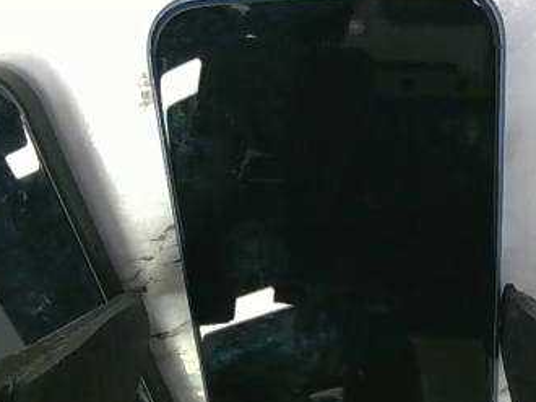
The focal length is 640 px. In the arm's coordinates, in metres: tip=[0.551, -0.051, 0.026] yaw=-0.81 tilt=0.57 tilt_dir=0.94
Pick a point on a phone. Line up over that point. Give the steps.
Phone: pixel (330, 116)
Spot straight below the gripper: (321, 305)
Offset right in the picture: about 0.003 m
Offset up in the picture: about 0.044 m
Picture right, in the arm's axes = (cos(yaw), sin(yaw)) = (cos(-0.81), sin(-0.81)) = (0.689, -0.724)
Picture up, in the arm's axes = (-sin(yaw), cos(yaw)) = (0.724, 0.689)
Move = offset right * picture right + offset up * picture up = 0.003 * (0.689, -0.724) + 0.044 * (0.724, 0.689) = (0.034, 0.028) m
New position = tip + move = (0.551, -0.051) + (0.034, 0.028) = (0.585, -0.023) m
Distance to move = sqrt(0.034^2 + 0.028^2) = 0.044 m
Lined up before moving (within 0.02 m)? 0.044 >= 0.02, so no
